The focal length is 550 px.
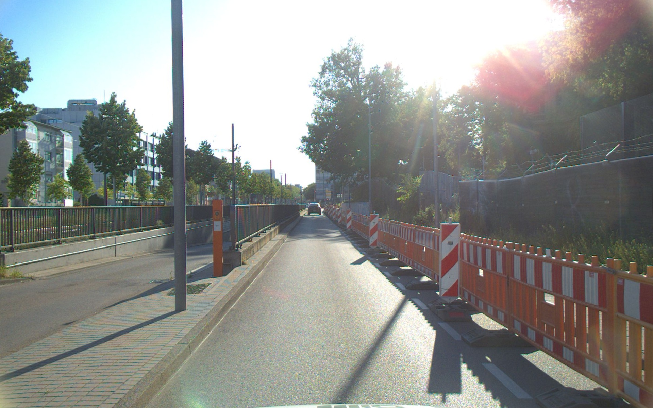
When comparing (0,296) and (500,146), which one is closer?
(0,296)

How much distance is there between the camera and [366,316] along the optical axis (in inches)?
303

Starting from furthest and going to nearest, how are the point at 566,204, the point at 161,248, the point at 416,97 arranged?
the point at 416,97 > the point at 161,248 > the point at 566,204

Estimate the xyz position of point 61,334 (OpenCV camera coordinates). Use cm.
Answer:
(-306, 144, 620)

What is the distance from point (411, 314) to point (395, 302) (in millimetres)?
877

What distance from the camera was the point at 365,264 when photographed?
14691 mm

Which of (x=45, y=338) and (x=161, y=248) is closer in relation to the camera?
(x=45, y=338)

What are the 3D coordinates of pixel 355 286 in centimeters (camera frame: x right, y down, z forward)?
(46, 157, 1064)

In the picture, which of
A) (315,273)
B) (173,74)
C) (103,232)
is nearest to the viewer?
(173,74)

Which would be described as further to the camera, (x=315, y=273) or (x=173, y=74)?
(x=315, y=273)

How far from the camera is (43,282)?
1208cm

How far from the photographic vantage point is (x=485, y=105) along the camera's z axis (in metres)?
51.1

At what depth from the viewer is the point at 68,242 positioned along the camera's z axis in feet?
52.2

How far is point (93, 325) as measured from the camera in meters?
6.63

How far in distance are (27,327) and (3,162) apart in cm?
8040

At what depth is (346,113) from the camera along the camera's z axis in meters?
69.6

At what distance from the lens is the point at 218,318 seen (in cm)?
697

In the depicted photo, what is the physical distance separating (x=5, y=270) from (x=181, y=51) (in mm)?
7852

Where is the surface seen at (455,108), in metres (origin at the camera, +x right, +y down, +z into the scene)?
(12.71, -8.96, 56.32)

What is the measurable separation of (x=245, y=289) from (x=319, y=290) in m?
1.36

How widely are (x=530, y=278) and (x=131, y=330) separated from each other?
4.46 meters

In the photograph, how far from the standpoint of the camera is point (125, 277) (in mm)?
12716

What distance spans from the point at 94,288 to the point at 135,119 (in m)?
14.7
